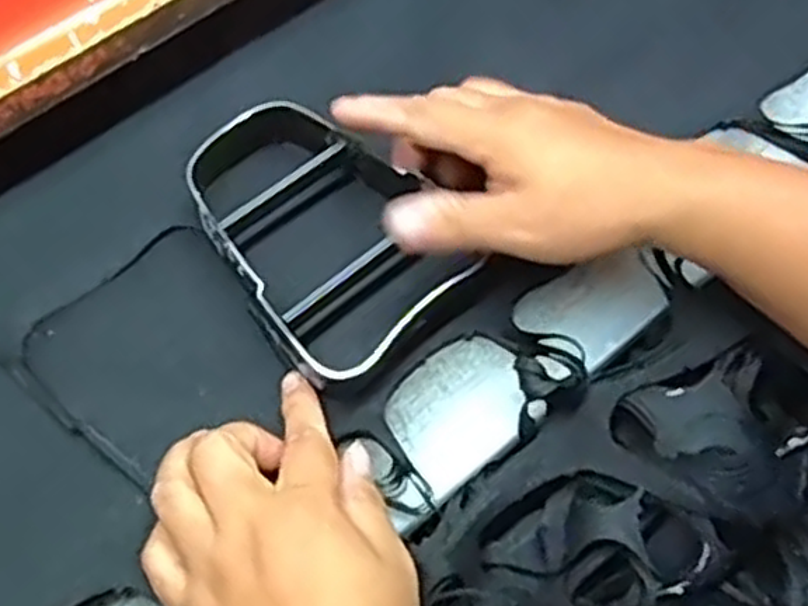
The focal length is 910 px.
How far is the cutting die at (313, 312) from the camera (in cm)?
43.8
